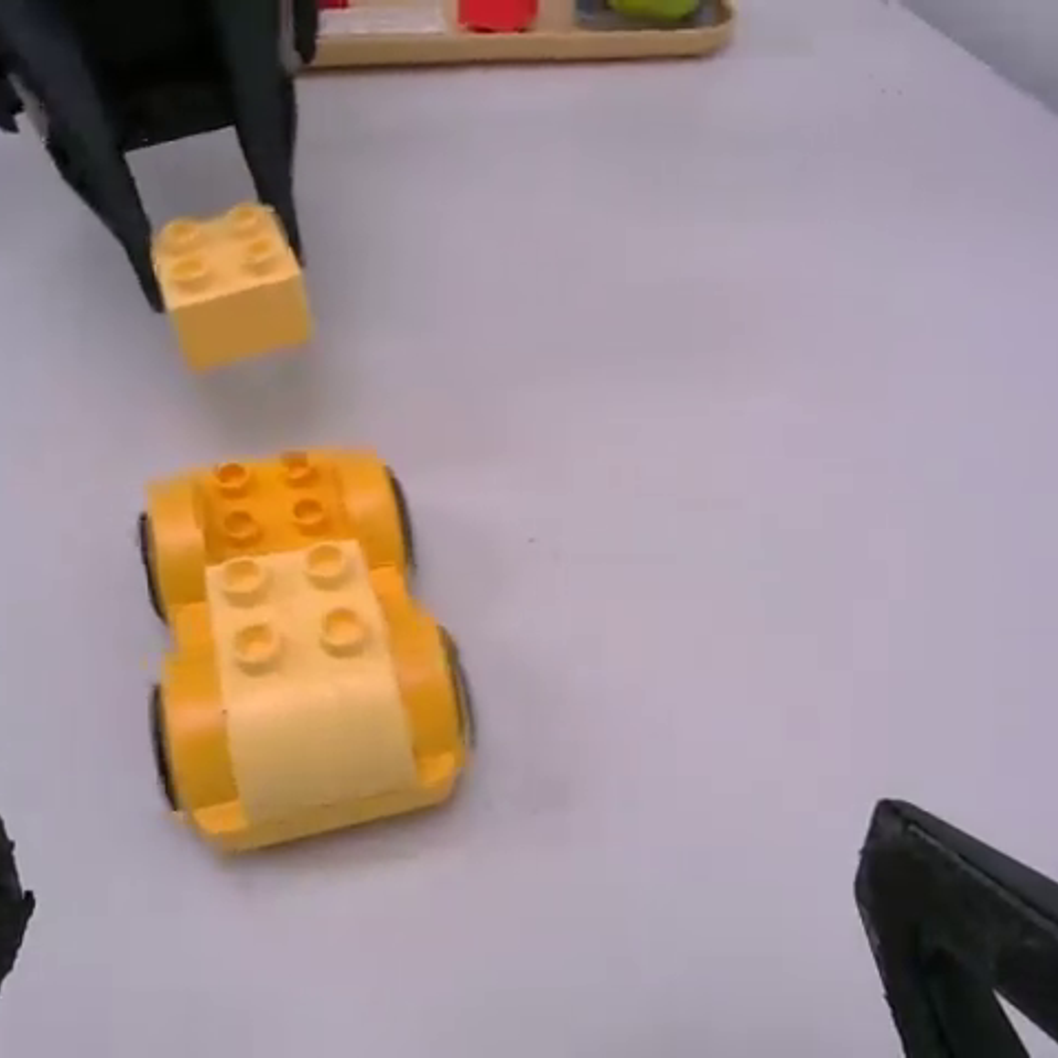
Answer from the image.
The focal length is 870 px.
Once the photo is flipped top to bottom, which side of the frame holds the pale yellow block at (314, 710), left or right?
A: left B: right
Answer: A
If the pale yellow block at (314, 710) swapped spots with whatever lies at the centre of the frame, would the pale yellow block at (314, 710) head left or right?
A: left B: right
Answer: B
